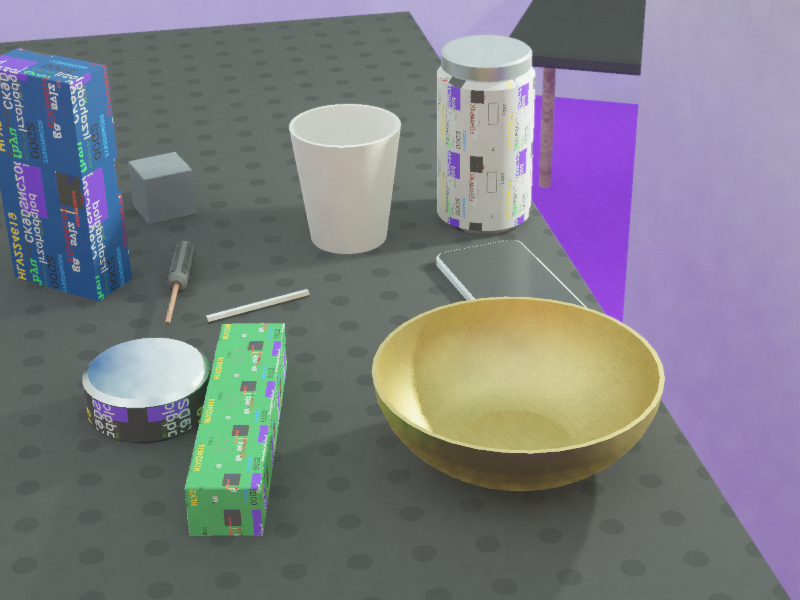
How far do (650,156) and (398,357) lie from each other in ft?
3.15

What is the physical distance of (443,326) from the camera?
98.0cm

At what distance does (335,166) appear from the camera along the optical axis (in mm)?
1128

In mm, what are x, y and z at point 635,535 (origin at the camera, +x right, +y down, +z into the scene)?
(141, 141, 858)

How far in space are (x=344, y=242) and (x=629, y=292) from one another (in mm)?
879

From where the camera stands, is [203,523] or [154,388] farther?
[154,388]

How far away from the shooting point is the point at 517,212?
1.20 m

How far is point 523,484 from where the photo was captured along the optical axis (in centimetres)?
85.3

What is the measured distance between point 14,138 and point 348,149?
0.828 ft

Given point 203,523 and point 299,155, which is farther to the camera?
point 299,155

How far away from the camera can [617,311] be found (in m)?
2.78

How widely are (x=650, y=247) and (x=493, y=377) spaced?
92.9 cm

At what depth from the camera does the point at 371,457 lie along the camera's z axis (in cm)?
93.0

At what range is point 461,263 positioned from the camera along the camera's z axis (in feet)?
3.75

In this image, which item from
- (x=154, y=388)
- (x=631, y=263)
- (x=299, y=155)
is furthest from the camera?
(x=631, y=263)

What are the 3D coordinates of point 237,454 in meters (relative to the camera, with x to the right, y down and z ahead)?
(-0.099, 0.094, 0.874)

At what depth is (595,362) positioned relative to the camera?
0.97 metres
